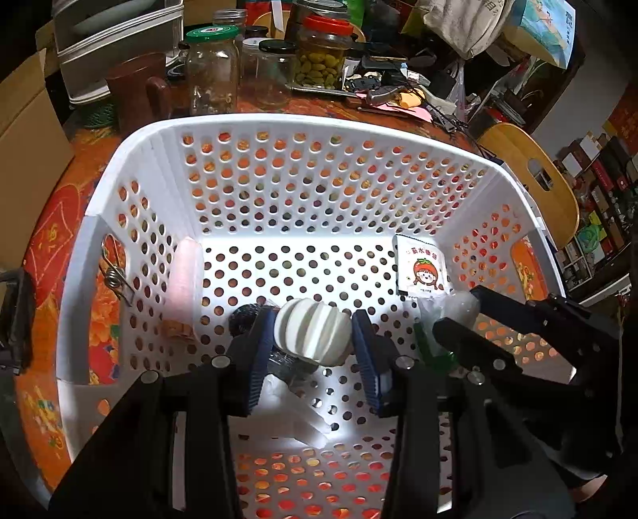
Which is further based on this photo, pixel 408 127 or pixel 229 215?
pixel 408 127

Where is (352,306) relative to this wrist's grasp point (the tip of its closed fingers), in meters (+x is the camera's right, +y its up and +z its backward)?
(0.034, -0.012, -0.072)

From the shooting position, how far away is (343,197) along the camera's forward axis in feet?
0.632

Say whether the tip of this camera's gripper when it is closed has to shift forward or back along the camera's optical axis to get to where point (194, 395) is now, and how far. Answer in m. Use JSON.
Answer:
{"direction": "back", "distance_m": 0.070}

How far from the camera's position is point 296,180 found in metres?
0.172

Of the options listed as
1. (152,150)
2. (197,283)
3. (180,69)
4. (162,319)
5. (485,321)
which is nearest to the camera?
(152,150)

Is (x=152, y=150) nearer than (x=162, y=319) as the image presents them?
Yes

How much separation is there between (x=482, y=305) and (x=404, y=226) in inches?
4.77

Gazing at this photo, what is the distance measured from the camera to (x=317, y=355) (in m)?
0.107

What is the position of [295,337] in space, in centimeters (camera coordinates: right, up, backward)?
(-0.8, -4.0, -11.0)

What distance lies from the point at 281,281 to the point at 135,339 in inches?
4.88

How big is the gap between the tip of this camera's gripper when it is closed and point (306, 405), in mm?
74

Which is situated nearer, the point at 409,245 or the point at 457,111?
the point at 409,245

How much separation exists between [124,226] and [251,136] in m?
0.090

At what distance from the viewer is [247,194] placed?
0.584 feet

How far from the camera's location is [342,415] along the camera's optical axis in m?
0.159

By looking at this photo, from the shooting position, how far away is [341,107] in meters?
0.378

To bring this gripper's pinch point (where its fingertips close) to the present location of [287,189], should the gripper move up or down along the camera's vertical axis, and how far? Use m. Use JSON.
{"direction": "up", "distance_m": 0.082}

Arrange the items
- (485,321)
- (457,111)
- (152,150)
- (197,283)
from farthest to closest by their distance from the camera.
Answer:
1. (457,111)
2. (485,321)
3. (197,283)
4. (152,150)

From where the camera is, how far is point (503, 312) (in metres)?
0.123

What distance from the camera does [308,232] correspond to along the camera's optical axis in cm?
22.2

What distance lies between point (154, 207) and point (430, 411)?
0.175 m

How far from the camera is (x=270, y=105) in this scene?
0.335 metres

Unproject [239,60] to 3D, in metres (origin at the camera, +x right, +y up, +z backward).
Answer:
(-0.092, 0.240, -0.228)

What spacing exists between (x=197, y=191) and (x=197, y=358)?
12.6cm

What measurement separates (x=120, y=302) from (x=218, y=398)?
81 mm

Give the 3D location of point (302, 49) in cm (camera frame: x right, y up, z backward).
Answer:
(-1.8, 34.4, -31.3)
